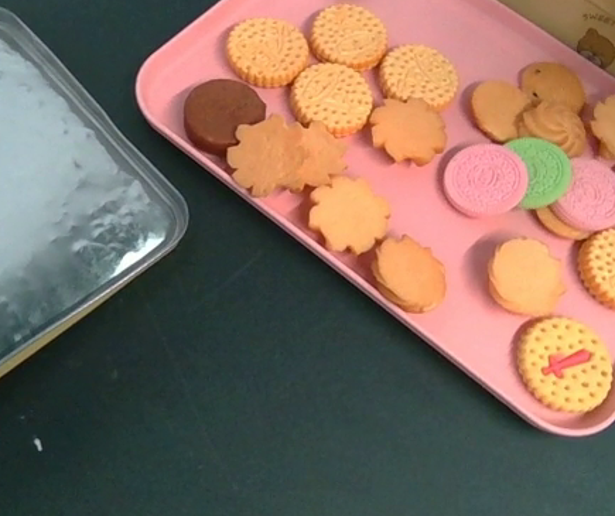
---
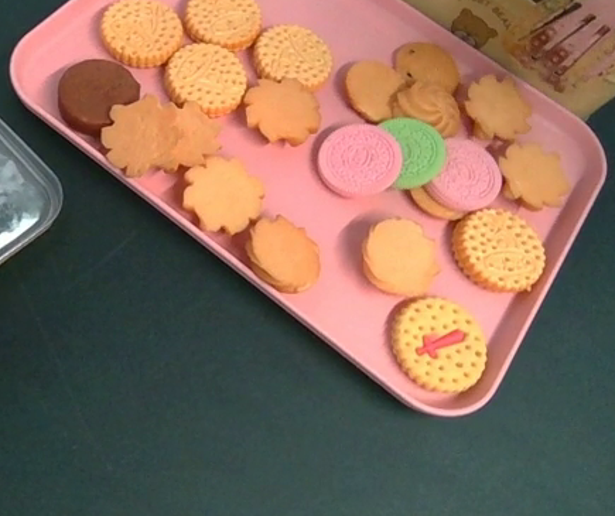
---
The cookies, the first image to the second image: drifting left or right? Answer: left
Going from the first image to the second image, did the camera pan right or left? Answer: right
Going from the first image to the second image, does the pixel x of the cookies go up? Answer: no
